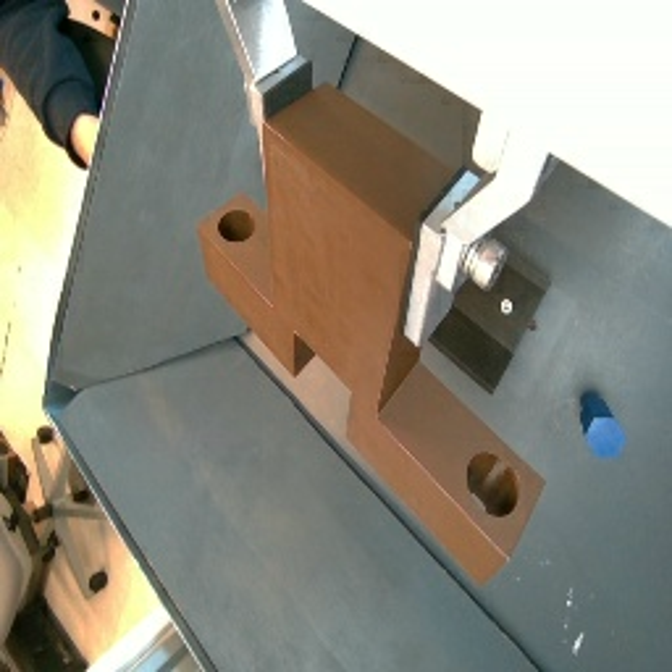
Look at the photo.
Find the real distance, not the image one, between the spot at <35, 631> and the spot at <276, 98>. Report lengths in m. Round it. About 3.55m apart.
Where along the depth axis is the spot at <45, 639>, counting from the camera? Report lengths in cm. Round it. The camera is 270cm from the spot at <45, 639>.
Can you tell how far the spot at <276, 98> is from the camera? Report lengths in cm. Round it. Approximately 13cm.
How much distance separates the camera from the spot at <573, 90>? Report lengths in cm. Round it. The depth is 6cm.
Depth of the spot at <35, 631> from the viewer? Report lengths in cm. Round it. About 269cm.
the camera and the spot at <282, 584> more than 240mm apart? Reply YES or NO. YES
